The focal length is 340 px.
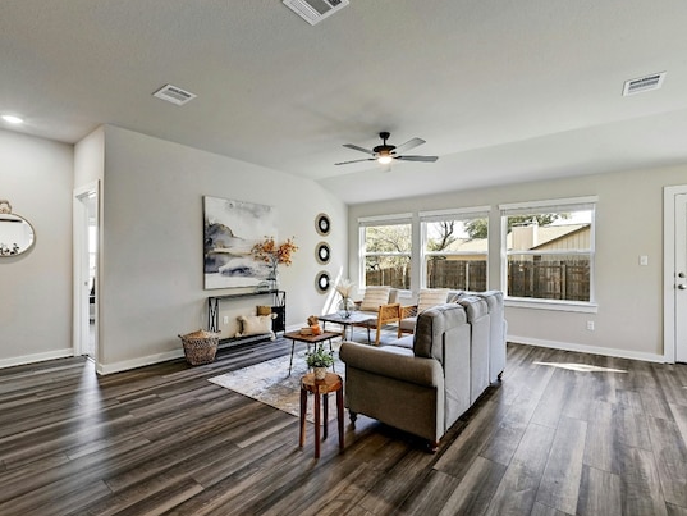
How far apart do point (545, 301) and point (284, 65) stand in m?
4.84

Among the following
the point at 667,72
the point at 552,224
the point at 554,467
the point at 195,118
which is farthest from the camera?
the point at 552,224

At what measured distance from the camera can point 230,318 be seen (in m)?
5.18

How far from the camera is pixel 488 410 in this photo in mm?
3068

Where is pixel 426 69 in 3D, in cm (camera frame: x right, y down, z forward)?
(66, -149, 270)

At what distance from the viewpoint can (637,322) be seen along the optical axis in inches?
180

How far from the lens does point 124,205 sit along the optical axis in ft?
13.3

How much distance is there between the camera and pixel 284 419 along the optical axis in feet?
9.45

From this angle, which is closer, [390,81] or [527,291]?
[390,81]

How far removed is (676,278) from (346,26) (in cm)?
501

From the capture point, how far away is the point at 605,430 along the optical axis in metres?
2.70

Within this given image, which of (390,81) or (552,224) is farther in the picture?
(552,224)

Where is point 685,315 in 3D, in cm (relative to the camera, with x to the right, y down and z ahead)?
(426, 71, 430)

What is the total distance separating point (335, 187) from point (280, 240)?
1.68 metres

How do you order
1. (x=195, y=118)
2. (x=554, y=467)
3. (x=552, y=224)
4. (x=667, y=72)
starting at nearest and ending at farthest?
(x=554, y=467) → (x=667, y=72) → (x=195, y=118) → (x=552, y=224)

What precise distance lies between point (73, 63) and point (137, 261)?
2.21 m

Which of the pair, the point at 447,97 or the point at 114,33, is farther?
the point at 447,97

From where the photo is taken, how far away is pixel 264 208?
18.4 ft

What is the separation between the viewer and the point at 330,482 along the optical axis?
209 cm

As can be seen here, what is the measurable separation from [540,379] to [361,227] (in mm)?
4493

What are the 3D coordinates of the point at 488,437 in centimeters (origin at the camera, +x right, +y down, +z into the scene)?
(109, 135, 261)

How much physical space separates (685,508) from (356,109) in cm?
366

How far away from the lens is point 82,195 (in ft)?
14.5
